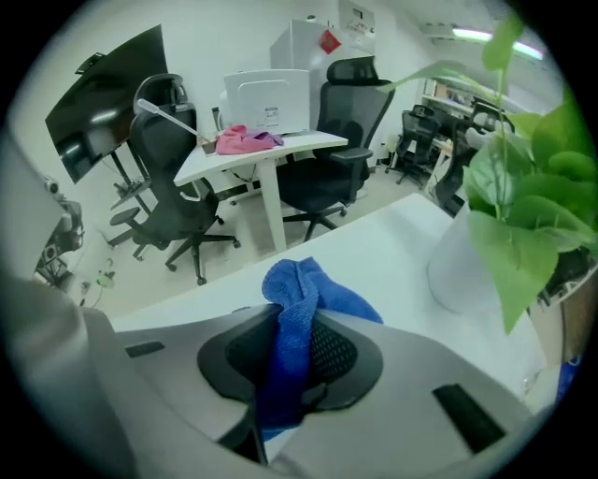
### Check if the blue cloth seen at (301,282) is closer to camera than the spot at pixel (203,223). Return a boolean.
True

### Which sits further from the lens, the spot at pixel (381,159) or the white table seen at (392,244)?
spot at pixel (381,159)

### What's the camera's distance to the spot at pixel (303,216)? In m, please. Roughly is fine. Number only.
1.15

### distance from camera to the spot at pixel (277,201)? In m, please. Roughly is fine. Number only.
0.69

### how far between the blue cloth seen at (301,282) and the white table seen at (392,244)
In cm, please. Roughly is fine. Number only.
13

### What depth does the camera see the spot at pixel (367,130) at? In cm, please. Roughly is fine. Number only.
64

